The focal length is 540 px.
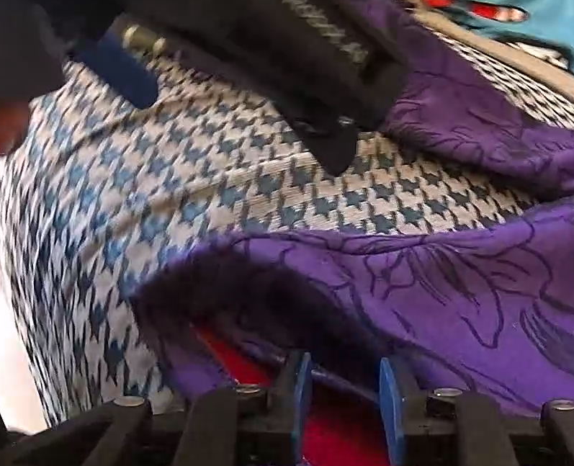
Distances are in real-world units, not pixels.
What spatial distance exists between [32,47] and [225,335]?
12.7 cm

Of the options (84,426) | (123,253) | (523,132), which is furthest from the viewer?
(523,132)

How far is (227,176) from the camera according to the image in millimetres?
281

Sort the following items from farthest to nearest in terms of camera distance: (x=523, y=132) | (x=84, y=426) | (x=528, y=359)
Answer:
(x=523, y=132) → (x=528, y=359) → (x=84, y=426)

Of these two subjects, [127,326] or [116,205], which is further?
[116,205]

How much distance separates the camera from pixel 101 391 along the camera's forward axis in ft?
0.706

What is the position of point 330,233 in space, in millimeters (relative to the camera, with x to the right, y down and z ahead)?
(19, 0, 235)

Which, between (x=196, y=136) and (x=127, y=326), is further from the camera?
(x=196, y=136)

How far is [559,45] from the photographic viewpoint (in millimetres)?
529

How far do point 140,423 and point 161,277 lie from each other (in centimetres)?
13.2

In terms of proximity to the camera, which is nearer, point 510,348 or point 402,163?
point 510,348

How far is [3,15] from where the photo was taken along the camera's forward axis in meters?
0.110

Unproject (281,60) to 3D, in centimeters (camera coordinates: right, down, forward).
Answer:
(-0.2, -3.8, 11.5)

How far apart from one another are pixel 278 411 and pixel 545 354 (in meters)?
0.160

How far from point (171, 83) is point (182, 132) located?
0.226ft

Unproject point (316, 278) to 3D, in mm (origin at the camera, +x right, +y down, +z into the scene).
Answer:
(11, 18, 208)

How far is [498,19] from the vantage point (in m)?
0.595

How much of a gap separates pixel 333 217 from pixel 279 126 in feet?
0.316

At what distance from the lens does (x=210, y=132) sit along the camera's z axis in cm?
32.4

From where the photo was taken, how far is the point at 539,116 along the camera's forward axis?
17.53 inches

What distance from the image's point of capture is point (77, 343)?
0.236m

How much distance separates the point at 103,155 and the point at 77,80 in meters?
0.107

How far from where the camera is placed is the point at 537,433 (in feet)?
0.261
